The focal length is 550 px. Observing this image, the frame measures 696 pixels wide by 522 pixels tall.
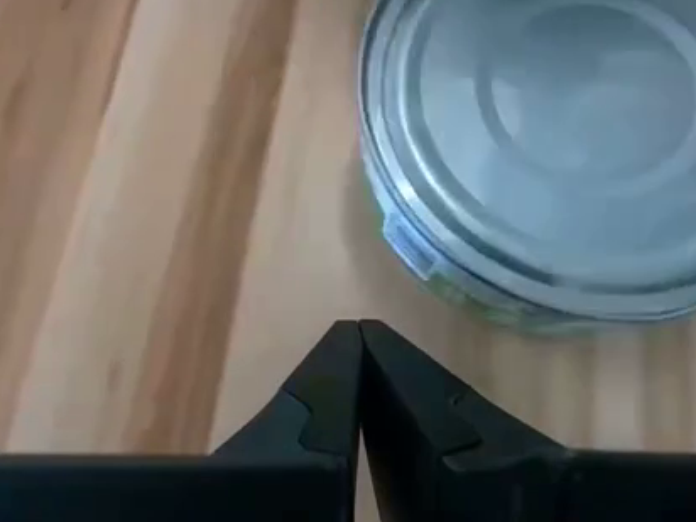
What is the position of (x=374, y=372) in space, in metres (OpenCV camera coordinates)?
(0.004, 0.017, 0.085)

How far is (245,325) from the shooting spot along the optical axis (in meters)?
0.122

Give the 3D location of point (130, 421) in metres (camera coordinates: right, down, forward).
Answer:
(-0.047, 0.035, 0.116)

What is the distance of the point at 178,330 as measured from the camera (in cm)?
12.1

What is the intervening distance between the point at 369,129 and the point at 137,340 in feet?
0.231

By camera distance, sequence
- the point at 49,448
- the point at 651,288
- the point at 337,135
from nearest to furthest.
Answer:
the point at 651,288, the point at 49,448, the point at 337,135

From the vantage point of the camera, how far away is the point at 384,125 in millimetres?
93

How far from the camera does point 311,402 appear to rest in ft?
0.229

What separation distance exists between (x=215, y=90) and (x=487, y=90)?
0.073m

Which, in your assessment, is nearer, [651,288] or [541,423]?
[651,288]

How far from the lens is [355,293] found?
0.124 metres

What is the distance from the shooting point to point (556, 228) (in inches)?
3.55

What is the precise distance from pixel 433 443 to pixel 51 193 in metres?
0.113

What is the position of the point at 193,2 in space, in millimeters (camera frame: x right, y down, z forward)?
(-42, -71, 145)

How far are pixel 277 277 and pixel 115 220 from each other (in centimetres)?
4.2

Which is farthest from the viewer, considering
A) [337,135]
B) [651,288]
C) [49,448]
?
[337,135]

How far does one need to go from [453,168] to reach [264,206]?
5.3 cm

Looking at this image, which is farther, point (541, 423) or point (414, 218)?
point (541, 423)

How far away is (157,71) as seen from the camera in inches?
5.48

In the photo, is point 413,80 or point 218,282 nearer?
point 413,80

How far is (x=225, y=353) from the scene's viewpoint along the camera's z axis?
12.0 cm

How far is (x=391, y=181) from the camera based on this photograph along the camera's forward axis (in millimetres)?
90

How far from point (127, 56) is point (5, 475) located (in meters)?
0.132
